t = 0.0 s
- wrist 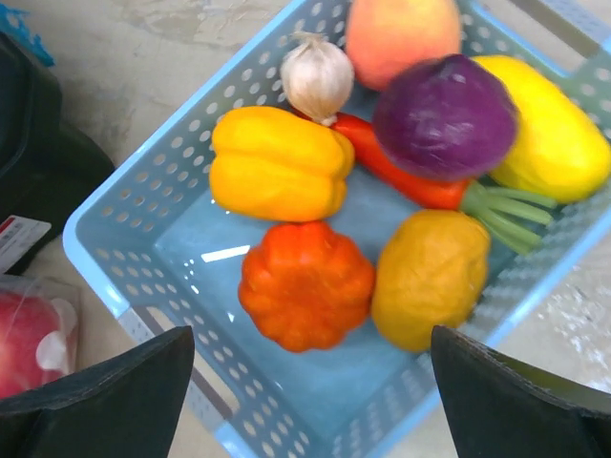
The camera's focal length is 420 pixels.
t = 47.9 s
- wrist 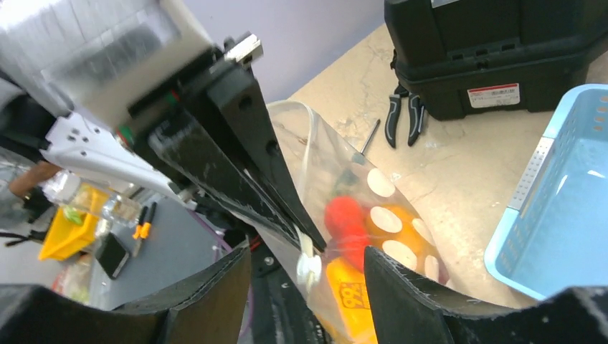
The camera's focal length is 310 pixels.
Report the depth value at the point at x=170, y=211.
746 millimetres.
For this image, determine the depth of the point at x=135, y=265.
718 millimetres.
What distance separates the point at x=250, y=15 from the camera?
586 millimetres.
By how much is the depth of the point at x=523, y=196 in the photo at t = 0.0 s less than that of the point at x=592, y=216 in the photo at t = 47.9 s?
66 millimetres.
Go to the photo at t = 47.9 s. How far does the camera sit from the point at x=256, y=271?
512 millimetres.
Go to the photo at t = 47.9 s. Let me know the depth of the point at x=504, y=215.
284 millimetres.
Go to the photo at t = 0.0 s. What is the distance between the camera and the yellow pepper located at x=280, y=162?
240 millimetres.
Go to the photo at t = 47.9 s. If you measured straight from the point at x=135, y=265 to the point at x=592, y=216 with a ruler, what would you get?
819 millimetres.
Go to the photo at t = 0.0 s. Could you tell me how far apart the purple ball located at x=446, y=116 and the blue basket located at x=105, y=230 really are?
207 millimetres.
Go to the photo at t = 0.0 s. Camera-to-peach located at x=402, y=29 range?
239 millimetres.
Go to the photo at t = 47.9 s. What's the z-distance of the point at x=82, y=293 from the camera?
964 millimetres.
